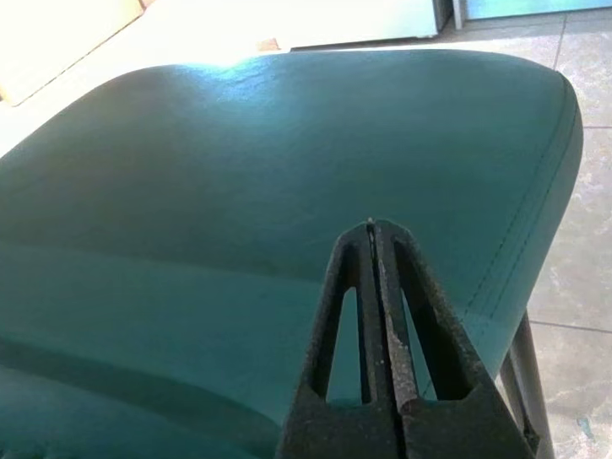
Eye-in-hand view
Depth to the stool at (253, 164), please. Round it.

31 centimeters or so.

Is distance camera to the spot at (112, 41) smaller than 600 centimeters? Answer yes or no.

Yes

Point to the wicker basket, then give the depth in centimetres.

This photo doesn't show any wicker basket.

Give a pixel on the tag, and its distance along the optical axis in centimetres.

I don't see any tag in this image.

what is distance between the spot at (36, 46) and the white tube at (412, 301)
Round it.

I can't spot any white tube.

